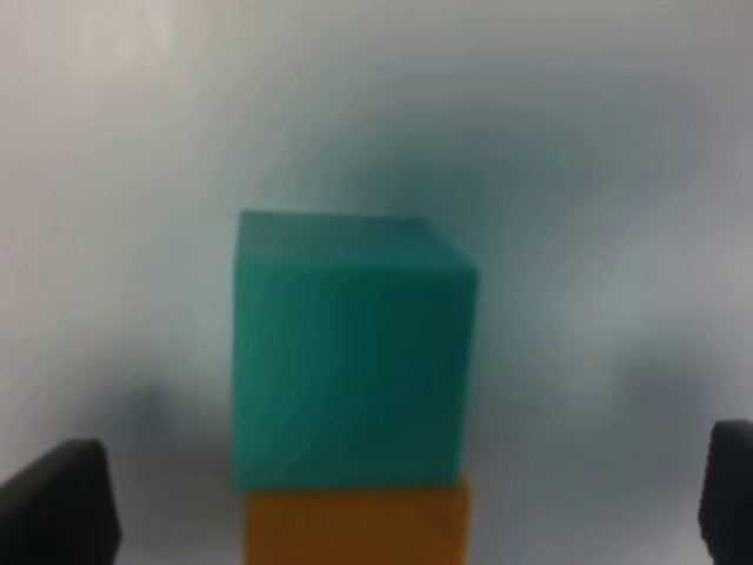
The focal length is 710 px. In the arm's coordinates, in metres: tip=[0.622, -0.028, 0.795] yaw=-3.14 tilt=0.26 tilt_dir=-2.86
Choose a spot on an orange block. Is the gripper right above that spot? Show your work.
Orange block: pixel (412, 526)
Where the gripper would land: (401, 468)
Gap right in the picture: about 0.002 m
Gap up in the picture: about -0.011 m
Picture right, in the arm's axes = (cos(yaw), sin(yaw)) = (cos(-3.14), sin(-3.14)) = (-1.000, -0.002)
Picture up, in the arm's axes = (-sin(yaw), cos(yaw)) = (0.002, -1.000)
Move = gap right * picture right + gap up * picture up = 0.002 * (-1.000, -0.002) + (-0.011) * (0.002, -1.000) = (-0.002, 0.011) m
New position = tip + move = (0.622, -0.028) + (-0.002, 0.011) = (0.620, -0.017) m
Distance to move = sqrt((-0.002)^2 + 0.011^2) = 0.011 m
Lined up (within 0.02 m)? 0.011 < 0.02, so yes
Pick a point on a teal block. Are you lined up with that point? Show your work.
Teal block: pixel (357, 306)
Where the gripper would land: (401, 468)
Gap right in the picture: about -0.007 m
Gap up in the picture: about 0.029 m
Picture right, in the arm's axes = (cos(yaw), sin(yaw)) = (cos(-3.14), sin(-3.14)) = (-1.000, -0.002)
Picture up, in the arm's axes = (-sin(yaw), cos(yaw)) = (0.002, -1.000)
Move = gap right * picture right + gap up * picture up = -0.007 * (-1.000, -0.002) + 0.029 * (0.002, -1.000) = (0.007, -0.029) m
New position = tip + move = (0.622, -0.028) + (0.007, -0.029) = (0.629, -0.057) m
Distance to move = sqrt(0.007^2 + (-0.029)^2) = 0.030 m
Lined up (within 0.02 m)? 0.030 >= 0.02, so no
